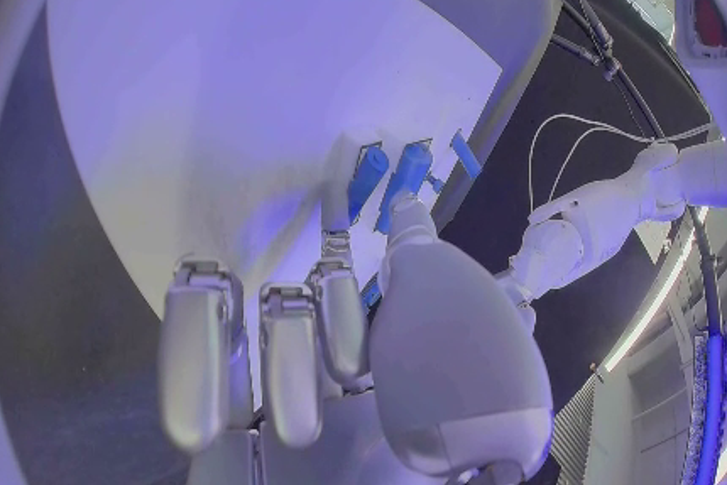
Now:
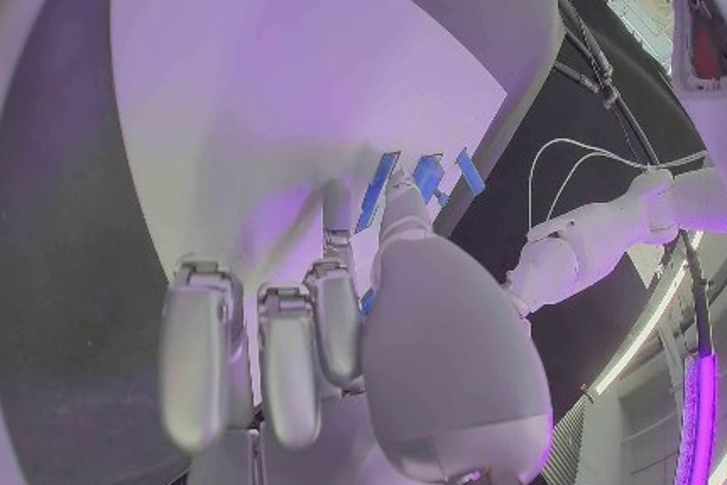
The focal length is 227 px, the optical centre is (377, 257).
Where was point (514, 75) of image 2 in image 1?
[509, 50]
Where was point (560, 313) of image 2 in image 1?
[566, 294]
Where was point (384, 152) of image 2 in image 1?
[363, 144]
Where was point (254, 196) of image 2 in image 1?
[221, 211]
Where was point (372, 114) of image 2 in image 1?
[347, 104]
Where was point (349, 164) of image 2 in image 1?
[325, 162]
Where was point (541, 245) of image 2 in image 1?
[544, 229]
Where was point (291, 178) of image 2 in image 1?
[260, 186]
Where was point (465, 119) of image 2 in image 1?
[457, 100]
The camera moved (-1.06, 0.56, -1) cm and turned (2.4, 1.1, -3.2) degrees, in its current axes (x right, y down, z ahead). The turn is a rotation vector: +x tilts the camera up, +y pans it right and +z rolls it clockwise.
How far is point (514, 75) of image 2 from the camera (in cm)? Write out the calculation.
Match in image 1: (509, 50)
Lens distortion: too large to triangulate
Depth ~ 24.2 cm
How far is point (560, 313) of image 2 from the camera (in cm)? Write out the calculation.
Match in image 1: (566, 294)
Lens distortion: too large to triangulate
Depth ~ 82.6 cm
